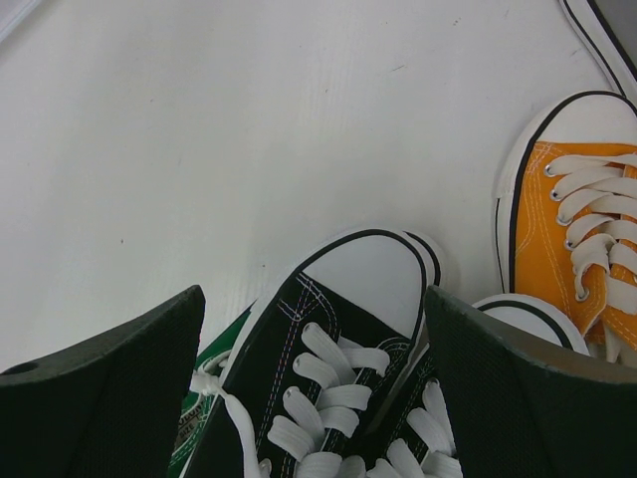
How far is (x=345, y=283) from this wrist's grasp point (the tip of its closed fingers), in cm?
6.2

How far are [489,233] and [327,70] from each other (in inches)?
7.61

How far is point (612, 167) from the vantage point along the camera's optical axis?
9.19 inches

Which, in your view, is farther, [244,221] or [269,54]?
[269,54]

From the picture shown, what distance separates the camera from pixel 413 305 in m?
0.21

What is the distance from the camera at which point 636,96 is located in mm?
267

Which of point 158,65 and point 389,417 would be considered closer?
point 389,417

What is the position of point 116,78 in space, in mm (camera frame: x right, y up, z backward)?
(-199, 161, -384)

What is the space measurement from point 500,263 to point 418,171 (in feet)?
0.30

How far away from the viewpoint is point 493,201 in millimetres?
288

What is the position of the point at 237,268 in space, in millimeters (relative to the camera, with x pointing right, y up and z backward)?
(-64, -23, -316)

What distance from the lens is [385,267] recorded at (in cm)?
21.2

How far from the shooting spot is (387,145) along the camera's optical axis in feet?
1.03

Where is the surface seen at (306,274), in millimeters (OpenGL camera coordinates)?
(-6, -19, -215)

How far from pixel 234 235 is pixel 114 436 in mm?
246

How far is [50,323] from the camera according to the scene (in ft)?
1.11

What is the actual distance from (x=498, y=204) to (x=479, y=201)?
0.02 metres

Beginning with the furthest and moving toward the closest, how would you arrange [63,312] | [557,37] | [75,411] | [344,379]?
1. [63,312]
2. [557,37]
3. [344,379]
4. [75,411]

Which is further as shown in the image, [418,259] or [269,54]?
[269,54]

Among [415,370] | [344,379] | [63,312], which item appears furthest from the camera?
[63,312]

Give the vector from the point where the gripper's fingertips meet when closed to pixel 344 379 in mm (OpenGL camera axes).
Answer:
(15, -44, -32)

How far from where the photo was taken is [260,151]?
33.5 centimetres

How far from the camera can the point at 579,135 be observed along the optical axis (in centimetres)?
24.6

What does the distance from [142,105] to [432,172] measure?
277mm

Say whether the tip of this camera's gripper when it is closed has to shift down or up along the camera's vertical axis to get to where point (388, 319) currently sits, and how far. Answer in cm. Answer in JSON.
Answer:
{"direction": "down", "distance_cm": 2.0}

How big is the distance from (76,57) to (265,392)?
0.41 m

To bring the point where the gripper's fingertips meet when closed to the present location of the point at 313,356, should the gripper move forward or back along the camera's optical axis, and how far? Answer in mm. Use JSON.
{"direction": "forward", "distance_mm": 35}
